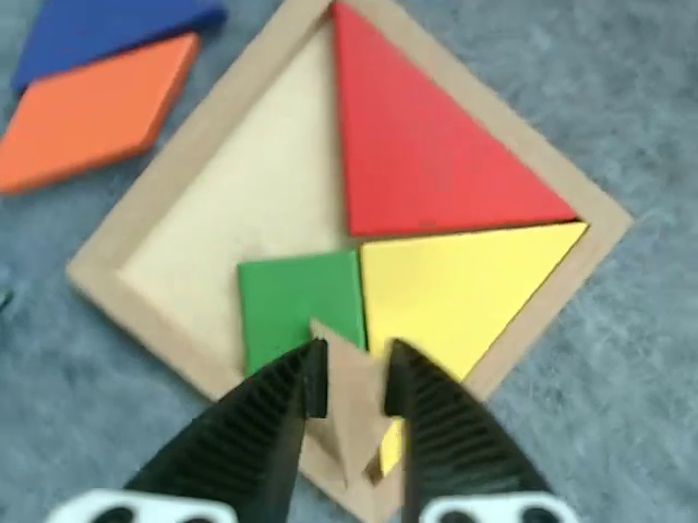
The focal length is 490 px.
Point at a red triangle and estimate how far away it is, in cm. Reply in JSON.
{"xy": [425, 169], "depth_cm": 14.3}
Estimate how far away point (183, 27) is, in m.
0.140
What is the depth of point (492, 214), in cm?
14.4
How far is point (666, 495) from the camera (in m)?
0.157
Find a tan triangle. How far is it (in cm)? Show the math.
Position in the image: (352, 430)
Opposite edges: (347, 484), (351, 343)
Apparent span = sqrt((351 - 347)^2 + (484 - 343)^2) = 141 px
Real span ≈ 4.1 cm
Depth = focal length * real span / apparent span = 490 * 4.1 / 141 = 14.2 cm
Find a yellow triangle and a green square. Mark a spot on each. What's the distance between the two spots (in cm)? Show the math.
Yellow triangle: at (442, 293), depth ≈ 14.4 cm
Green square: at (287, 291), depth ≈ 14.1 cm
Offset across the image ≈ 4.5 cm
Depth offset = 14.4 - 14.1 = 0.3 cm
Total distance = sqrt(offset across the image^2 + depth offset^2) = sqrt(4.5^2 + 0.3^2) = 4.5 cm
